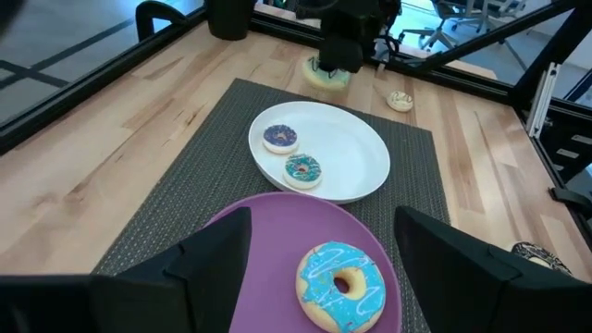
(1) Give me the side offset to the blue iced donut at (344, 311), measured from the fingertips.
A) left 27 mm
B) right 27 mm
Solution: B) right 27 mm
(2) Is the fingertip distance to the purple-blue donut at (280, 135) shorter than 400 mm?
A) Yes
B) No
Solution: A) Yes
(3) I want to point straight at the blue iced donut at (344, 311). In my camera view, up or down?
A) up
B) down
Solution: B) down
